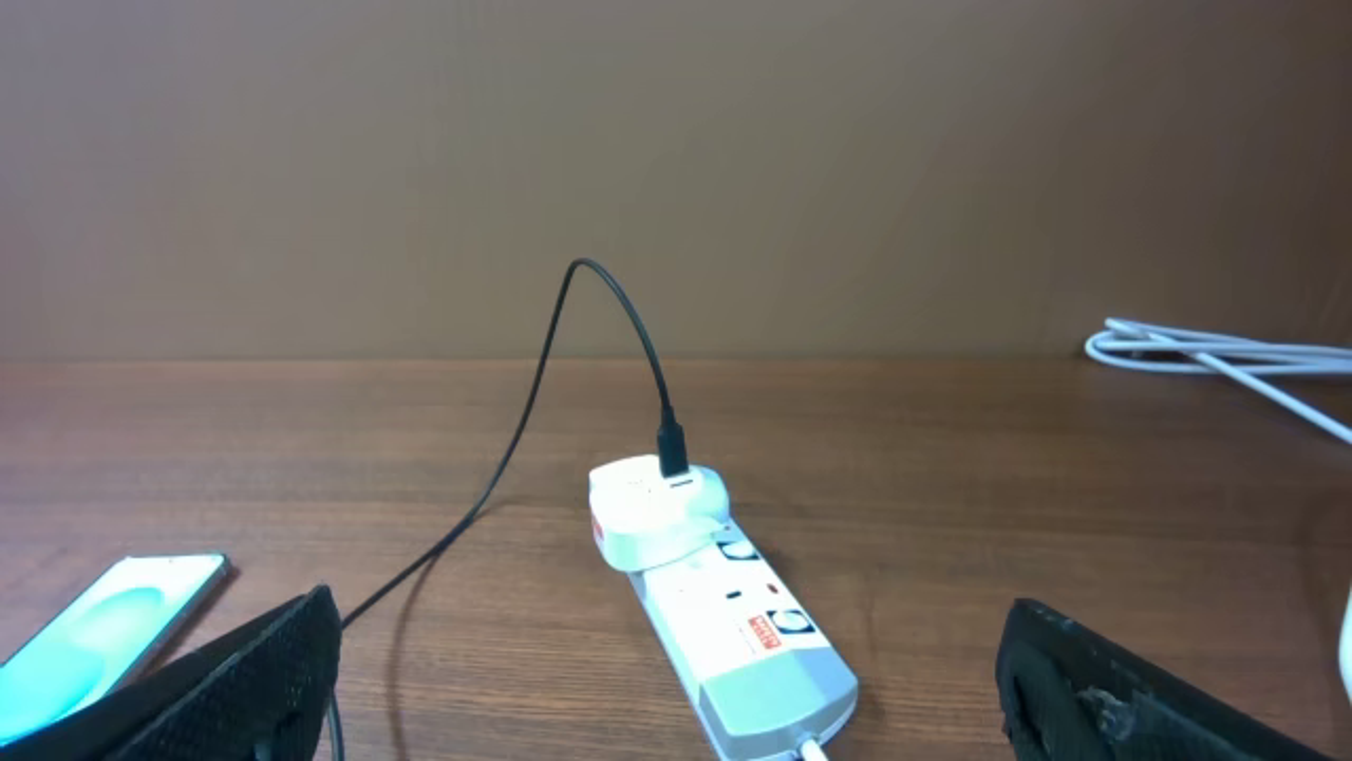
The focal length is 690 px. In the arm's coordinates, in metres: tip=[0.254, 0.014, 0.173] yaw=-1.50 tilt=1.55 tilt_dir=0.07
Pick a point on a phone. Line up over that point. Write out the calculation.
Phone: pixel (106, 635)
Going straight down, the gripper lands: below the image
Gap right in the image ≈ -0.289 m
Gap up in the image ≈ 0.180 m
Image right, in the arm's axes = (cos(yaw), sin(yaw)) = (cos(-1.50), sin(-1.50)) = (0.071, -0.997)
Image up, in the arm's axes = (-sin(yaw), cos(yaw)) = (0.997, 0.071)
Move = gap right × image right + gap up × image up = -0.289 × (0.071, -0.997) + 0.180 × (0.997, 0.071) = (0.159, 0.301) m
Goal = tip + move = (0.254, 0.014) + (0.159, 0.301) = (0.413, 0.315) m
Distance to move = √(0.159² + 0.301²) = 0.340 m
Lined up already (within 0.02 m)? 0.340 ≥ 0.02, so no
